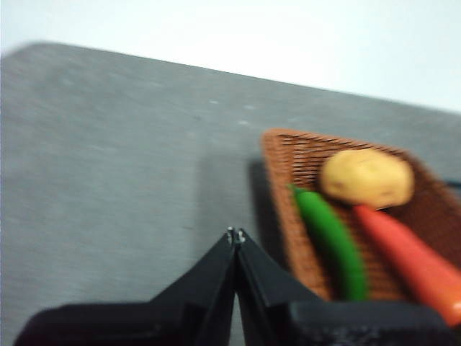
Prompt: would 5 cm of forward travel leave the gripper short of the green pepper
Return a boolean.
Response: true

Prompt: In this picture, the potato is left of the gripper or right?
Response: right

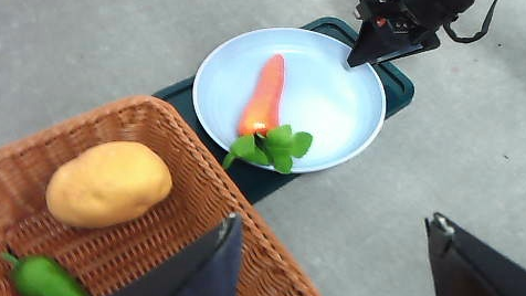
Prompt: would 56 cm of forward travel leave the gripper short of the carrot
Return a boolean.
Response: false

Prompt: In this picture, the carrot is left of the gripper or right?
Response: left

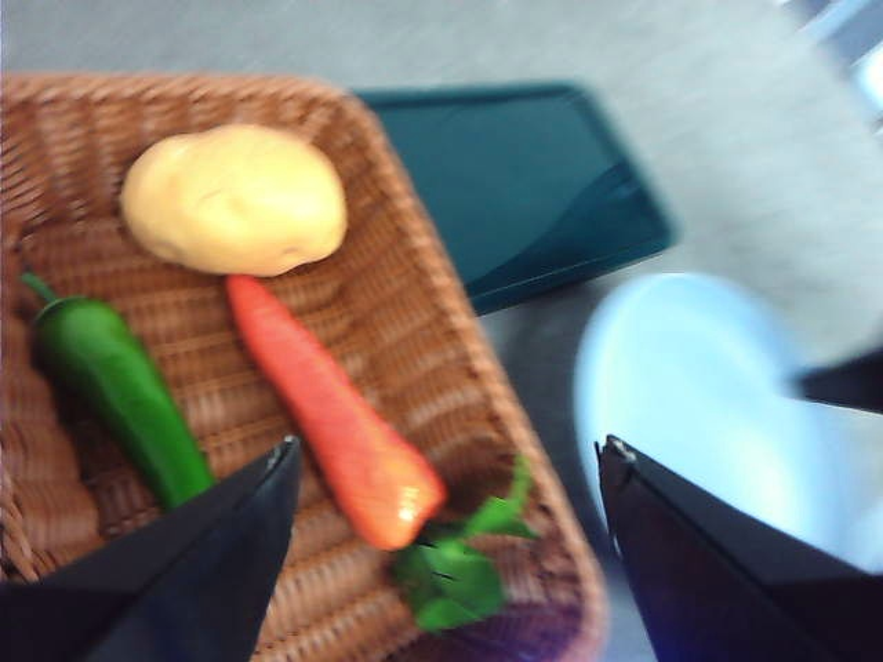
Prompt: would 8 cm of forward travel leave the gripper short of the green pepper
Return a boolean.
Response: true

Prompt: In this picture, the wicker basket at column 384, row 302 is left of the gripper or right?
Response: left

